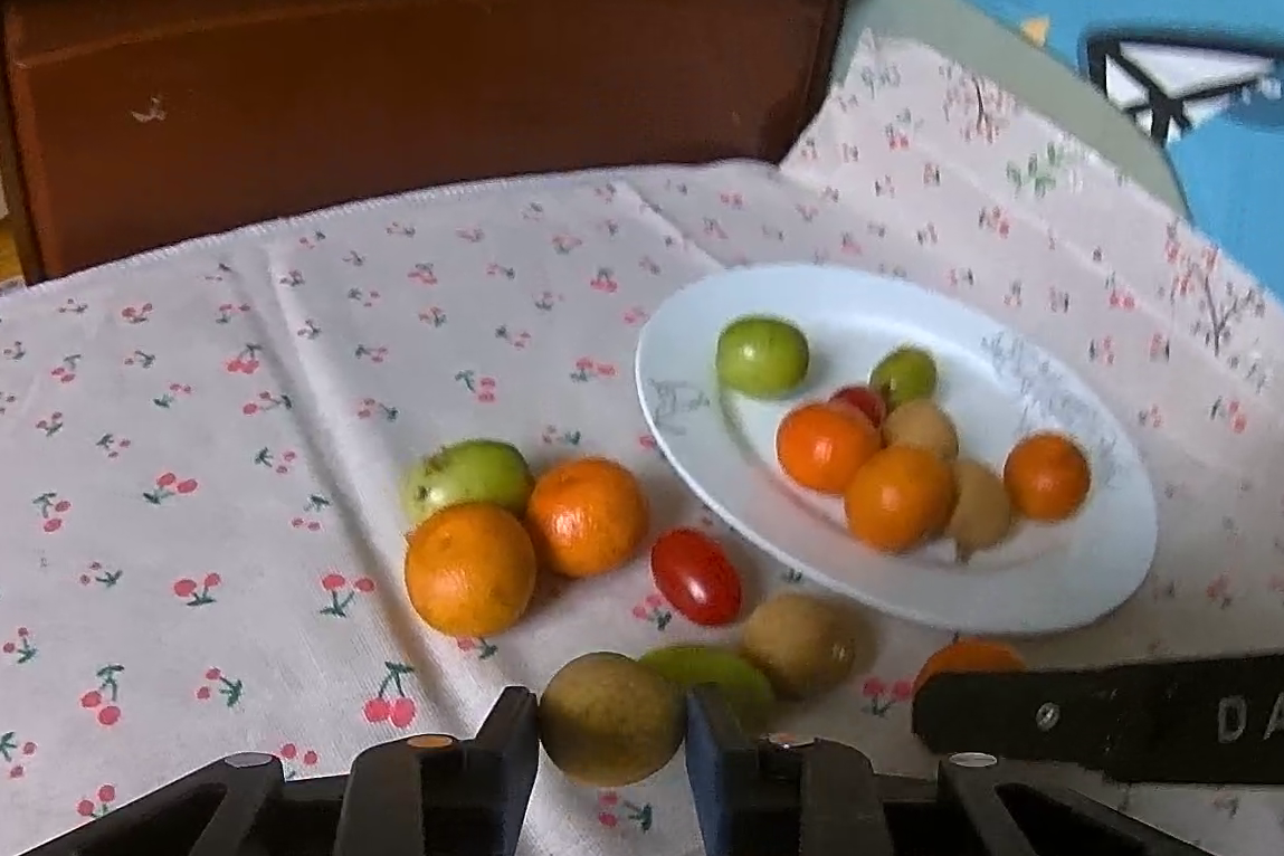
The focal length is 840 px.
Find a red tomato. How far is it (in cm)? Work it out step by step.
Position in the image: (695, 574)
Edges: (666, 532), (726, 623)
Apparent size = sqrt((726 - 666)^2 + (623 - 532)^2) = 109 px
True size ≈ 2.9 cm
Distance = focal length * true size / apparent size = 840 * 2.9 / 109 = 22.3 cm
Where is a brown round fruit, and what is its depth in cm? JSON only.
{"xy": [610, 716], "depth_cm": 14.5}
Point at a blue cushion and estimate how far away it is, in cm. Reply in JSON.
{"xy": [1176, 57], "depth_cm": 27.5}
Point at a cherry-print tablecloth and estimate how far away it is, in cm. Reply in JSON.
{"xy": [57, 514], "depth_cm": 21.8}
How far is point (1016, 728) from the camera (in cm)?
14.7
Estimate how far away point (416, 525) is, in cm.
22.9
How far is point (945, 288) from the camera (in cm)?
39.9
